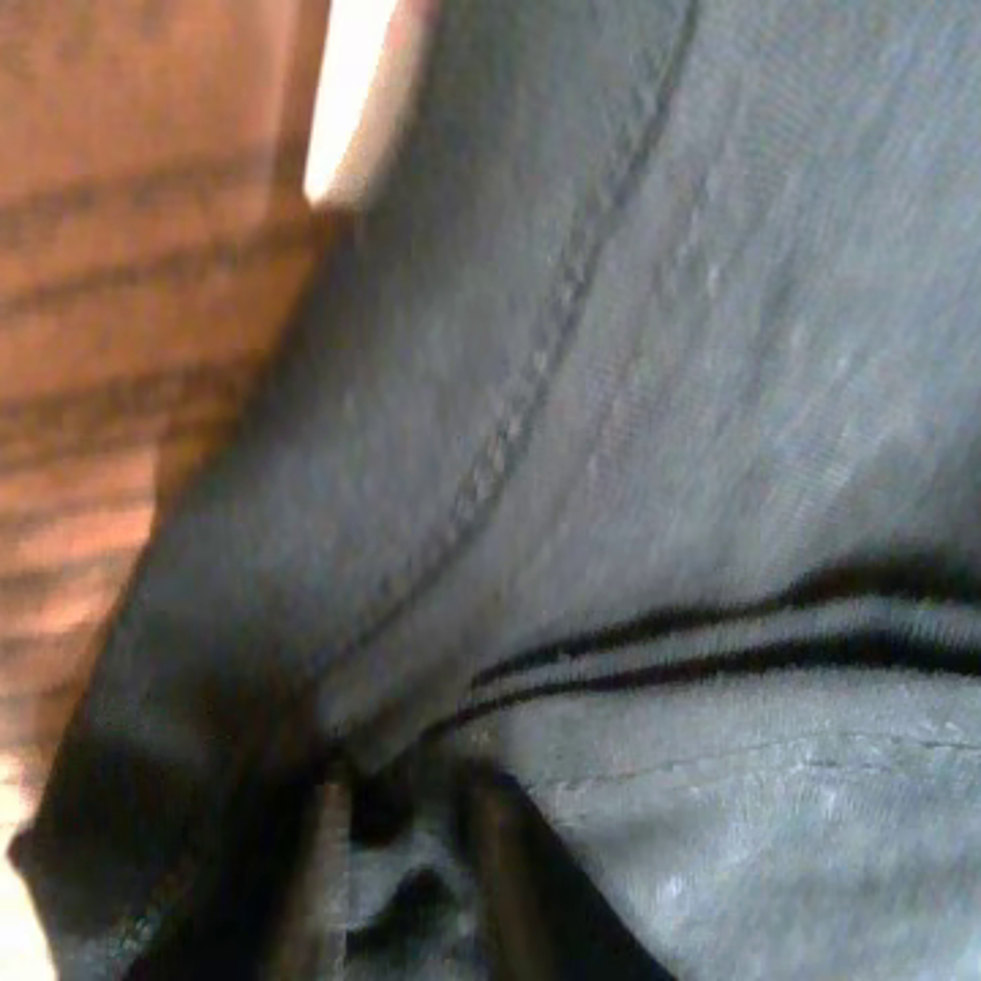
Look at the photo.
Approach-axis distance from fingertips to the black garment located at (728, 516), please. 1.6 centimeters
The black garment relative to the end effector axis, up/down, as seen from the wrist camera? 2.7 centimeters up
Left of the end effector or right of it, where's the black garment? right
